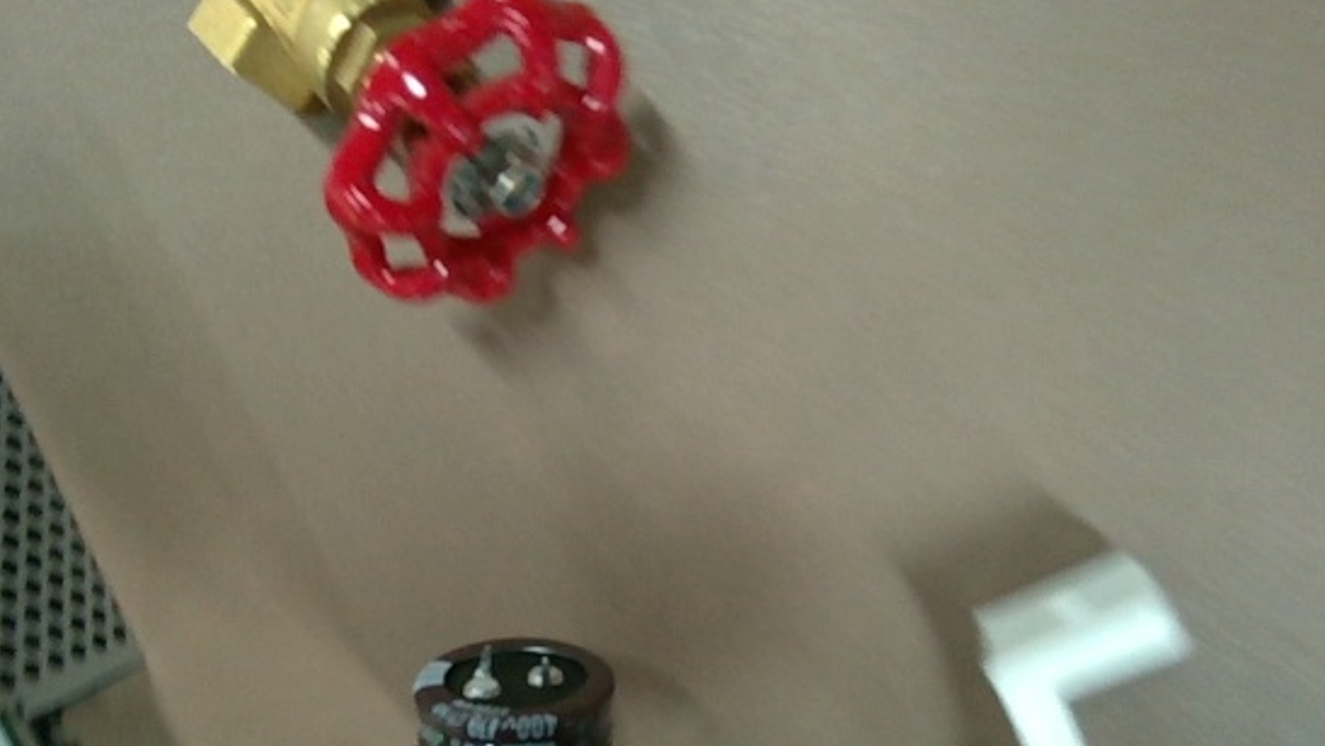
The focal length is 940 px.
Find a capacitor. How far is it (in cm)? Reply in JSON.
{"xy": [512, 708], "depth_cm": 13.0}
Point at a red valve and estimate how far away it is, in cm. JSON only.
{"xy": [485, 175], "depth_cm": 13.7}
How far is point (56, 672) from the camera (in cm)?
19.1
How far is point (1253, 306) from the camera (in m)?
0.140
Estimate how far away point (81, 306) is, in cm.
19.9
